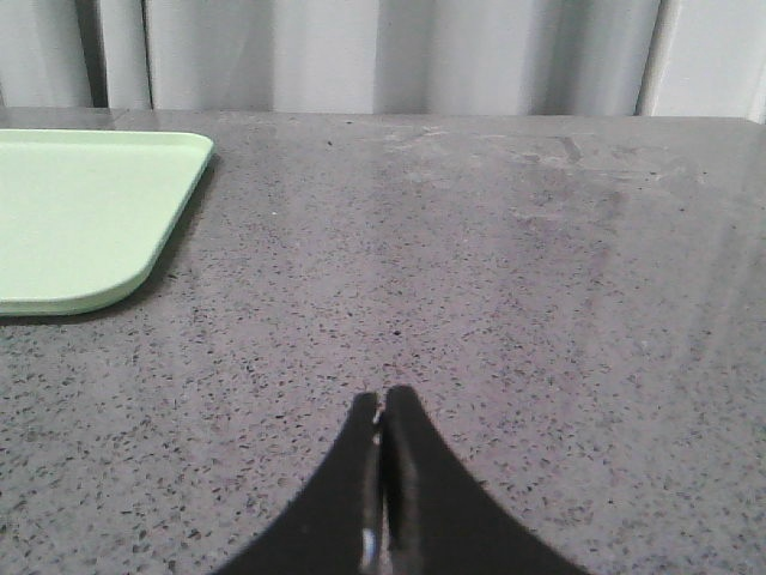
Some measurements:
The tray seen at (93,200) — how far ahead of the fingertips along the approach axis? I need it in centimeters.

27.7 cm

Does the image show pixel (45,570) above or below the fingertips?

below

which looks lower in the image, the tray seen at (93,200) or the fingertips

the fingertips

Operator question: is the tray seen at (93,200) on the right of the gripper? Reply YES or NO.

NO

